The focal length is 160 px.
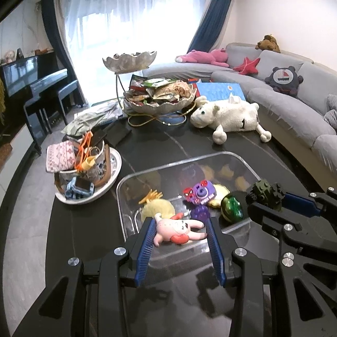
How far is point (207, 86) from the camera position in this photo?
0.62 m

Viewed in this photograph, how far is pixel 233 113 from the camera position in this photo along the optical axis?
0.50 metres

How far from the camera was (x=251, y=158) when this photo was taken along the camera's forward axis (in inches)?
17.10

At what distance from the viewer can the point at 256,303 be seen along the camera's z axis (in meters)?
0.04

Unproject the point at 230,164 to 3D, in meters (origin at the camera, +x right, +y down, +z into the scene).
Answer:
(0.128, -0.009, 0.314)

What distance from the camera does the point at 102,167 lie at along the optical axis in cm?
37.6

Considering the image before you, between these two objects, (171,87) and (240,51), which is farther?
(240,51)

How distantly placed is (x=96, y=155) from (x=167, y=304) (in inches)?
13.43

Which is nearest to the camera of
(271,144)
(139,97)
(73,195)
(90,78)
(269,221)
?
(269,221)

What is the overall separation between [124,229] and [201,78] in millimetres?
1903

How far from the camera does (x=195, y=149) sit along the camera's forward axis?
475mm

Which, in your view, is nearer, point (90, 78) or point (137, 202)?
point (137, 202)

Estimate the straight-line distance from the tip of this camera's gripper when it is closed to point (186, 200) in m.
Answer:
0.22

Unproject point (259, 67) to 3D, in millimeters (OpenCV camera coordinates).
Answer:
(1071, -1271, 1443)

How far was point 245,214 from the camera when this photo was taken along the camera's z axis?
251mm

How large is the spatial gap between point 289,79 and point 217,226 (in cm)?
169.4

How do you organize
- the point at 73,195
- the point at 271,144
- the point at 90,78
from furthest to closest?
the point at 90,78, the point at 271,144, the point at 73,195

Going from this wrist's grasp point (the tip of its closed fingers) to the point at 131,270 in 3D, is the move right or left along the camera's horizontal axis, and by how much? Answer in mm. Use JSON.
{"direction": "left", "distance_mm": 29}

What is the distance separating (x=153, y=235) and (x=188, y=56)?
2.52m

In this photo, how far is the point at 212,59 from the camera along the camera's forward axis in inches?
75.72

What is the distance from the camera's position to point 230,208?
26.0cm

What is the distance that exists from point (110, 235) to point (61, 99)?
1.91 meters

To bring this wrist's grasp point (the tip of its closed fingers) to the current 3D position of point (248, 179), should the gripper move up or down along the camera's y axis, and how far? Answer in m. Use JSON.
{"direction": "up", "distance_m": 0.025}

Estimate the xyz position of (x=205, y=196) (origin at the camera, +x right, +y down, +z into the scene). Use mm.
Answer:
(73, 55, 306)

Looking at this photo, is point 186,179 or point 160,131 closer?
point 186,179

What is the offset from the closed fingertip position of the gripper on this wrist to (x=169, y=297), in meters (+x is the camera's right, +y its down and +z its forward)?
(-0.013, 0.163, 0.070)

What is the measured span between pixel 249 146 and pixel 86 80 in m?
2.61
